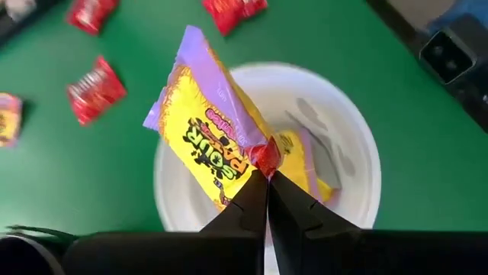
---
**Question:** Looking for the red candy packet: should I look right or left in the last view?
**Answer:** left

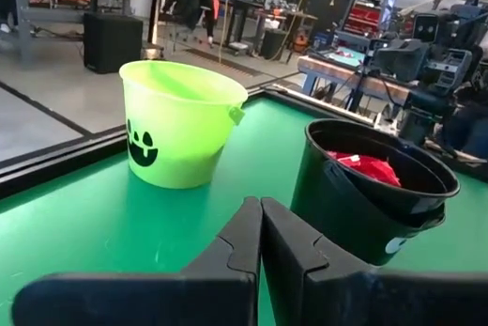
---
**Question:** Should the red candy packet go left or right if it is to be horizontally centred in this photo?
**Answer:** left

